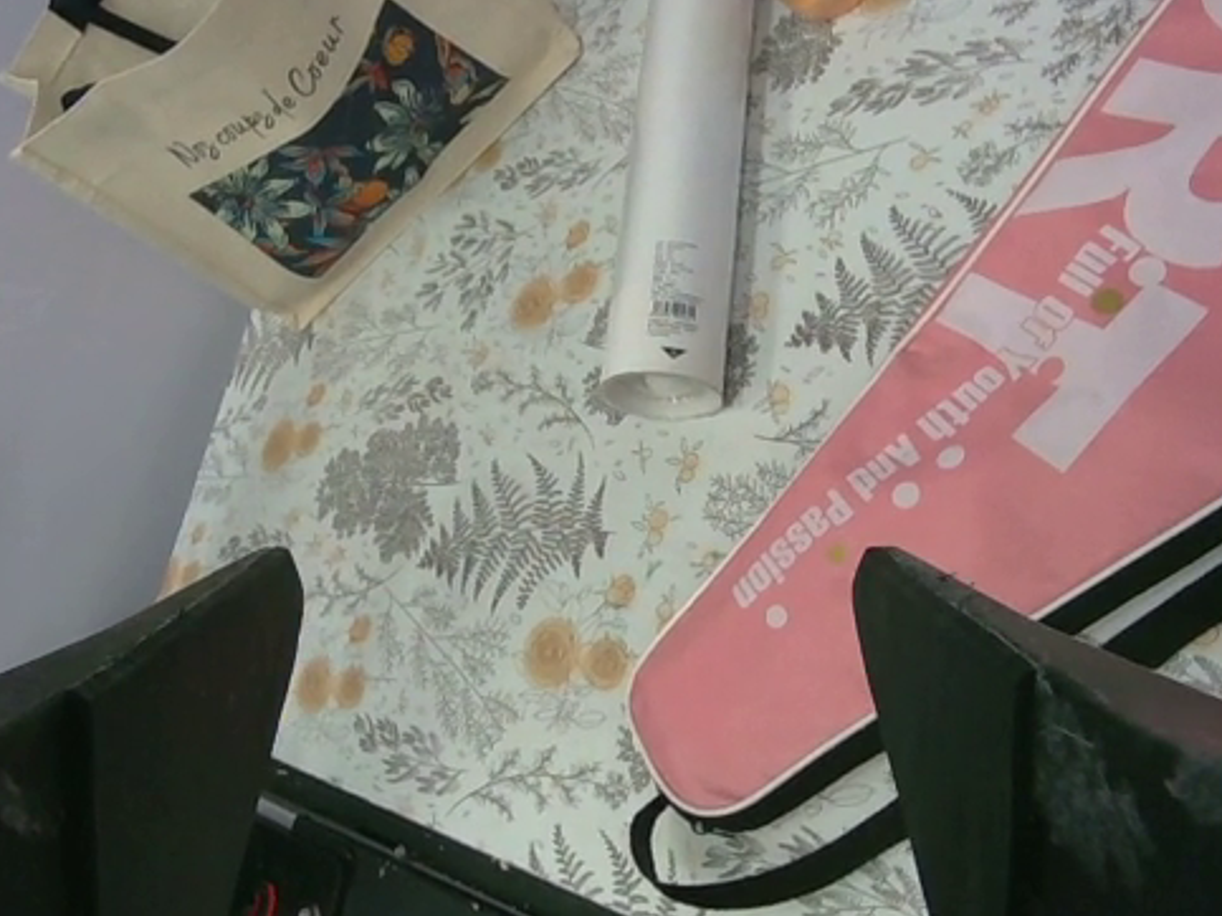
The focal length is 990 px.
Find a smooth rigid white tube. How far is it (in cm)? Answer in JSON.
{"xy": [681, 213], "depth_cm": 52.6}
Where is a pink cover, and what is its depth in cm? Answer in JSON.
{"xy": [1160, 330], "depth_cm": 38.1}
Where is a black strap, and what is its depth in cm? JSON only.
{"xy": [783, 884], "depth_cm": 42.2}
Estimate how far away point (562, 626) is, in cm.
56.3
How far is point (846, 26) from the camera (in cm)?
57.3
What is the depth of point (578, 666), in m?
0.546
